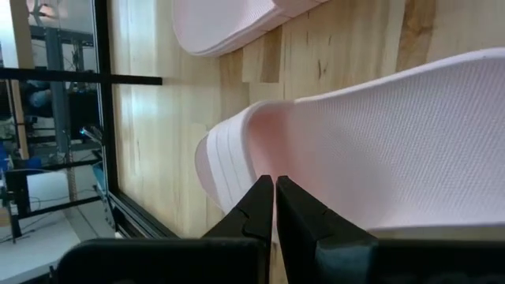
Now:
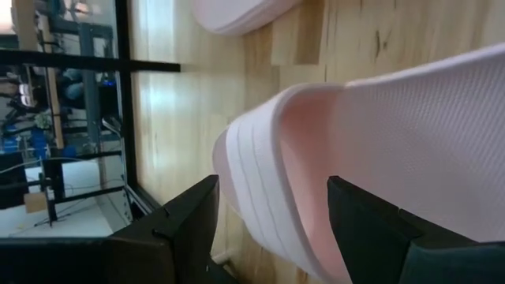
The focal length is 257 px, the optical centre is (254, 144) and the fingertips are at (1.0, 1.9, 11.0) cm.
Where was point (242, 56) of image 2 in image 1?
[218, 73]
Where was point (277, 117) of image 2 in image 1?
[245, 126]
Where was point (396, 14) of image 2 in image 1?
[331, 49]
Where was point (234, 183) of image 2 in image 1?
[215, 181]
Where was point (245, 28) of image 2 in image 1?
[220, 52]
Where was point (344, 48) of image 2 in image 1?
[296, 72]
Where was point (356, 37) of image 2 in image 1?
[304, 64]
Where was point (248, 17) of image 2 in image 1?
[223, 45]
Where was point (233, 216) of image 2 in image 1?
[214, 208]
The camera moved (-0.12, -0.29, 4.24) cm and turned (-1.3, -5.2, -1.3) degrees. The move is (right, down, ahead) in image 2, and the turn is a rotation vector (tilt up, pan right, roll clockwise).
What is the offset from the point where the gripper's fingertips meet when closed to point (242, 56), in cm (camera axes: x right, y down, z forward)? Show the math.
Match in image 1: (218, 73)
Lens distortion: small
Without the rotation = (218, 73) rotated by (1.3, 5.2, 1.3) degrees = (243, 67)
Disparity in y = 67 − 56 = 11 px
Pixels from centre = 67 − 144 = -77 px
Depth = (focal length × move down − pixels from centre × move ahead) ÷ disparity = (257 × (-0.29) − (-77) × 4.24) ÷ 11 = (-74.53 − (-326.48)) ÷ 11 = 251.95 ÷ 11 = 22.9 cm
Right of the camera = (x − centre x) × depth ÷ focal length = (242 − 254) × 22.9 ÷ 257 = -1.1 cm
Down from the camera = (y − centre y) × depth ÷ focal length = (56 − 144) × 22.9 ÷ 257 = -7.8 cm
From the fingertips = (right, down, depth) − fingertips = (-1.1, -7.8, 22.9) − (1.0, 1.9, 11.0) = (-2.1, -9.7, 11.9) cm
Would closing now pinch that exact spot? no
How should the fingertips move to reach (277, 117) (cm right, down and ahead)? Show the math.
Match in image 1: (245, 126)
Lens distortion: small
Without the rotation = (245, 126) rotated by (1.3, 5.2, 1.3) degrees = (269, 120)
Disparity in x = 269 − 277 = -8 px, too small to triangulate
Depth by eye ≈ 11.3 cm
Right of the camera = (x − centre x) × depth ÷ focal length = (277 − 254) × 11.3 ÷ 257 = 1.0 cm
Down from the camera = (y − centre y) × depth ÷ focal length = (117 − 144) × 11.3 ÷ 257 = -1.2 cm
From the fingertips = (right, down, depth) − fingertips = (1.0, -1.2, 11.3) − (1.0, 1.9, 11.0) = (0.0, -3.1, 0.3) cm
Would closing now pinch that exact spot? no
